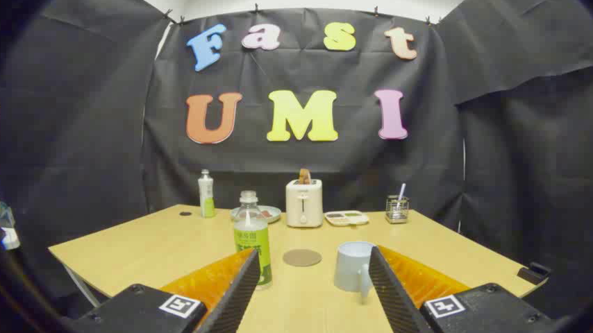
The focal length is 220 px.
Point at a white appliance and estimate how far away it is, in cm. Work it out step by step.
Location: (303, 193)
Endpoints: (285, 203), (322, 203)
Apparent size = 322 - 285 = 37 px
True size ≈ 12.6 cm
Depth = focal length · true size / apparent size = 220 · 12.6 / 37 = 74.9 cm
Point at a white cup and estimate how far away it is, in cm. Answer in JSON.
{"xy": [353, 252], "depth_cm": 36.8}
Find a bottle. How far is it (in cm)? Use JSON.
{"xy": [251, 226], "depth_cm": 34.5}
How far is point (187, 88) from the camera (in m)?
1.063
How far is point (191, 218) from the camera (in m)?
0.772
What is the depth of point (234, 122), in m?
1.075
